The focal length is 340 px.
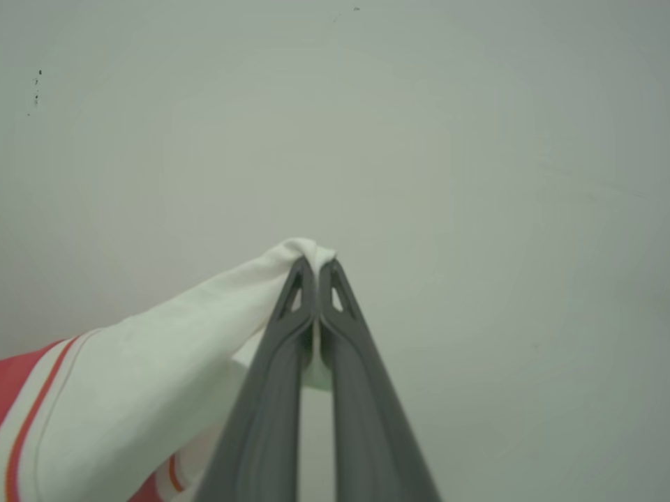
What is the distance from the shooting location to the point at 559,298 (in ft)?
1.08

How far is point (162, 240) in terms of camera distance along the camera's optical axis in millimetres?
332

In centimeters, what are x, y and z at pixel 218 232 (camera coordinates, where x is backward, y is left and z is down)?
(-33.0, 11.5, -1.9)

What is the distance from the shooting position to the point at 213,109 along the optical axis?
329mm

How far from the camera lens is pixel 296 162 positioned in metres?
0.33

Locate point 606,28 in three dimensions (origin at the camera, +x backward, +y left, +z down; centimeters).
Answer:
(-31.0, -24.7, -20.2)

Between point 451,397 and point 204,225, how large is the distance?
0.981 ft

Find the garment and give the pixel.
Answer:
[147, 369]

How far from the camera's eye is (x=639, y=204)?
32.4 centimetres

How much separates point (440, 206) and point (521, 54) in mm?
163

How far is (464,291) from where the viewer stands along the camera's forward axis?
0.33 meters

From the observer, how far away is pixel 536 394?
0.34 meters

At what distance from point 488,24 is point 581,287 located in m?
0.26

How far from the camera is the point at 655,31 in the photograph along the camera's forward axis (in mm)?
304

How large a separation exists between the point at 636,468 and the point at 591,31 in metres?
0.43
